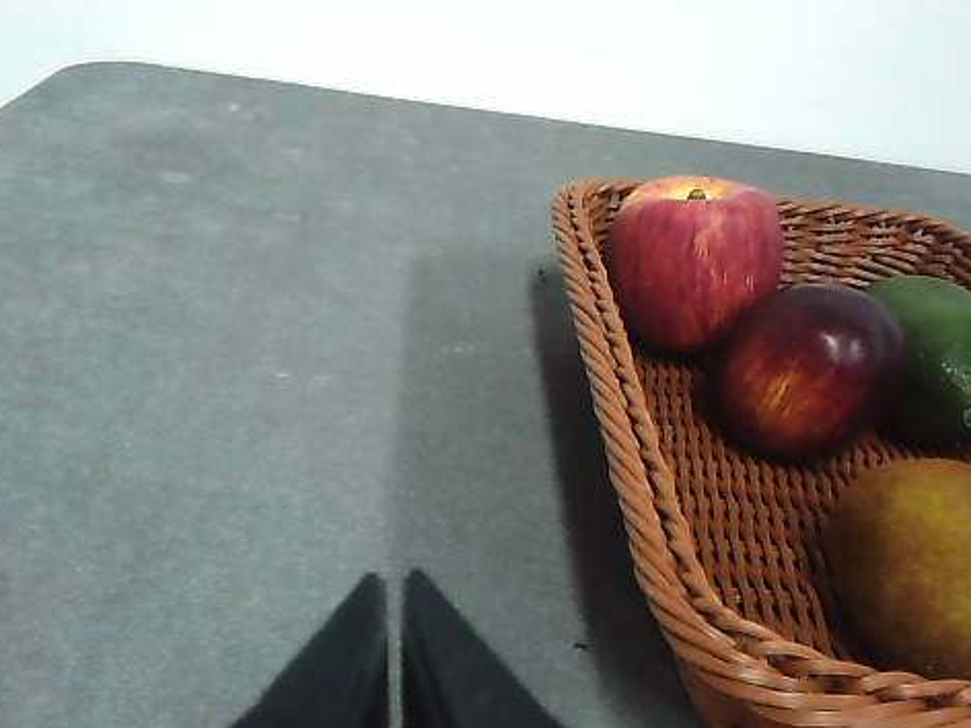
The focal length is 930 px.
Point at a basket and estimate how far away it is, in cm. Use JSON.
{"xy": [725, 523], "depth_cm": 31.1}
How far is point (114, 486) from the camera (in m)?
0.305
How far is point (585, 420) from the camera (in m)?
0.369
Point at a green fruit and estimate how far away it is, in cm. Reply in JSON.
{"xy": [963, 352], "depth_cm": 33.4}
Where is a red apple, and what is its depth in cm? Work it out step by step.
Pixel: (694, 239)
Edge pixels: (695, 177), (695, 348)
Apparent size = 348 - 177 = 171 px
Real size ≈ 7.0 cm
Depth = focal length · real size / apparent size = 930 · 7.0 / 171 = 38.1 cm
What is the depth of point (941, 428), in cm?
34.0
